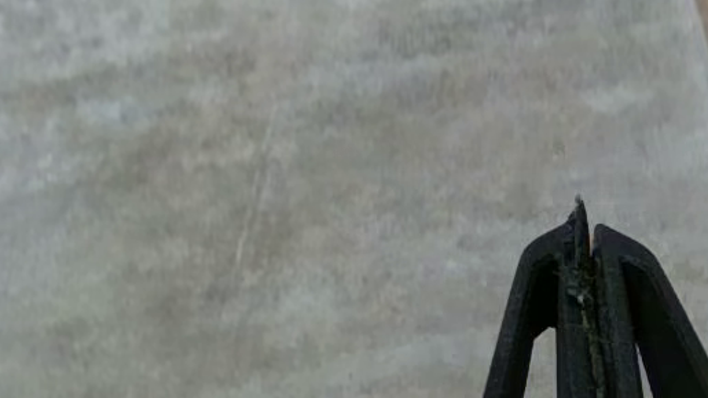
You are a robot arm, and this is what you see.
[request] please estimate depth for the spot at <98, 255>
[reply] 87.2 centimetres
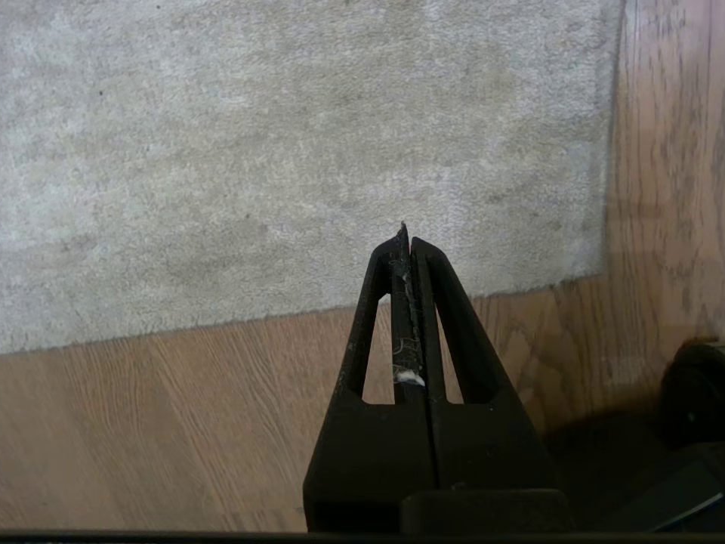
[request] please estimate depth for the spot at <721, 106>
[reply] 42.1 centimetres
